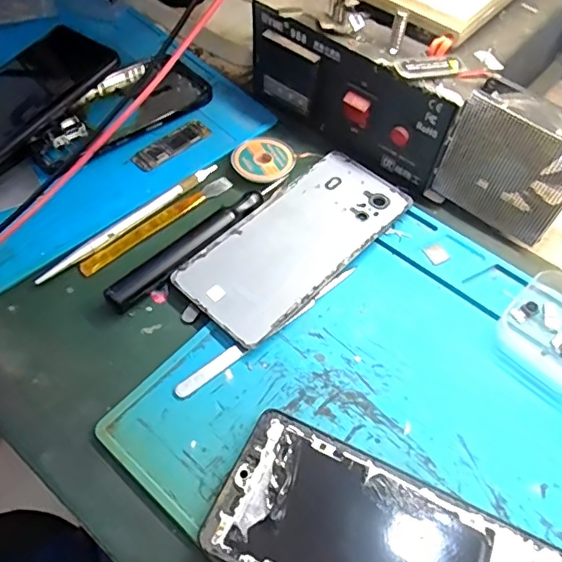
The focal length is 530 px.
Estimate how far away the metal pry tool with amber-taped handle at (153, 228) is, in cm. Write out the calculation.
Edges: (79, 272), (227, 179)
Physical size across the view: about 11.8 cm
Size in pixels = sqrt((227 - 79)^2 + (272 - 179)^2) = 175 px
Distance from the camera = focal length * physical size / size in pixels = 530 * 11.8 / 175 = 35.7 cm
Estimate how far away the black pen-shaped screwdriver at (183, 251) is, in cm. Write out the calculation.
Edges: (110, 303), (261, 194)
Physical size across the view: about 12.1 cm
Size in pixels = sqrt((261 - 110)^2 + (303 - 194)^2) = 186 px
Distance from the camera = focal length * physical size / size in pixels = 530 * 12.1 / 186 = 34.5 cm
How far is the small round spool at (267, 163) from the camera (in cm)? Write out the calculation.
Edges: (230, 160), (296, 160)
Physical size across the view: about 4.8 cm
Size in pixels = 296 - 230 = 66 px
Distance from the camera = focal length * physical size / size in pixels = 530 * 4.8 / 66 = 38.5 cm
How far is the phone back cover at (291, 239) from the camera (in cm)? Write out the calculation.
Edges: (209, 317), (375, 175)
Physical size across the view: about 14.4 cm
Size in pixels = sqrt((375 - 209)^2 + (317 - 175)^2) = 218 px
Distance from the camera = focal length * physical size / size in pixels = 530 * 14.4 / 218 = 35.0 cm
